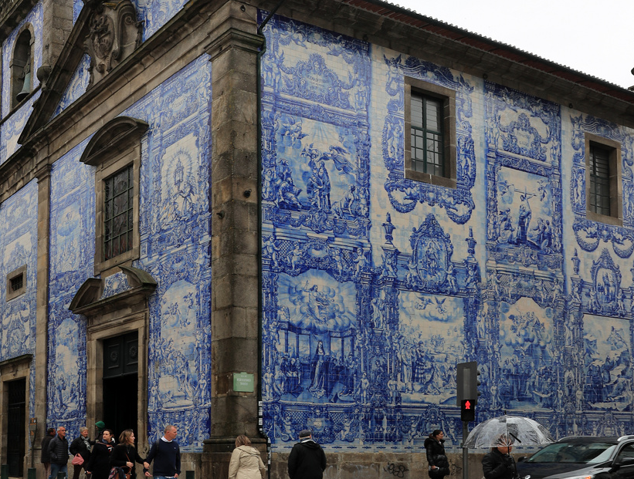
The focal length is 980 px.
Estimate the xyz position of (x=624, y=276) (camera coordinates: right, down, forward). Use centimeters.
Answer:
(769, 92, 2466)

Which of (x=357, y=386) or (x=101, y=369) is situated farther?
(x=101, y=369)

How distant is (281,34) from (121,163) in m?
5.43

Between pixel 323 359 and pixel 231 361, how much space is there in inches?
76.5

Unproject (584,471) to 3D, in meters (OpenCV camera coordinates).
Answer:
(4.06, 3.53, 15.04)

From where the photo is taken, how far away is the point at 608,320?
2393 centimetres

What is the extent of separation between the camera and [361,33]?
19.8 meters

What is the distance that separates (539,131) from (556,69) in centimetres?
152

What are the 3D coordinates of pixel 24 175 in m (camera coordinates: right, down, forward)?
(-8.39, -1.84, 28.10)

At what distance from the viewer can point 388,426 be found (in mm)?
18793

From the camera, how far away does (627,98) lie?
25.0m

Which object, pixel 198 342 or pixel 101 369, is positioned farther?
pixel 101 369

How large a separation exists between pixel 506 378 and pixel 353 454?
184 inches

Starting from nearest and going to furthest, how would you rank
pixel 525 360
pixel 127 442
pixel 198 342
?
pixel 127 442
pixel 198 342
pixel 525 360

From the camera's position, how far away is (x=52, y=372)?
24837 millimetres

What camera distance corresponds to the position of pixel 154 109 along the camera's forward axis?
20967mm

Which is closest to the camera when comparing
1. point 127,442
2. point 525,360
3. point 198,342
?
point 127,442

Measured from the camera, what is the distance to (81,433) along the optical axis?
22604 millimetres

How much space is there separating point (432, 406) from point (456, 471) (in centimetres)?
156

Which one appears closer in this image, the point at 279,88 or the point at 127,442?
the point at 127,442

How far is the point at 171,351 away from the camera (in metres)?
19.2

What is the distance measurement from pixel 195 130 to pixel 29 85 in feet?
41.4

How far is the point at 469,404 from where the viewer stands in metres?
18.1
